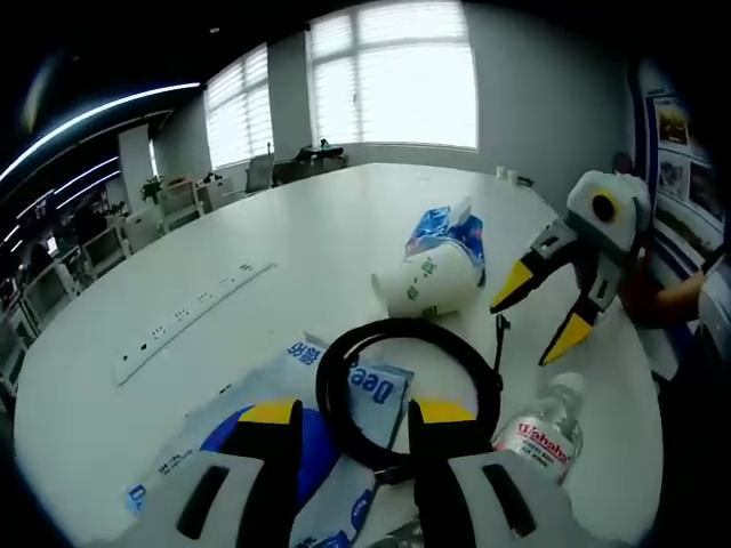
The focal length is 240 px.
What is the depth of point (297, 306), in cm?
26.4
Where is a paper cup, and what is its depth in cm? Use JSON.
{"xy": [435, 280], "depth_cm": 20.3}
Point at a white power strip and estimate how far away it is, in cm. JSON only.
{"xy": [197, 311], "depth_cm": 26.3}
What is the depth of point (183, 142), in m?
3.085
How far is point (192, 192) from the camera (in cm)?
202.3
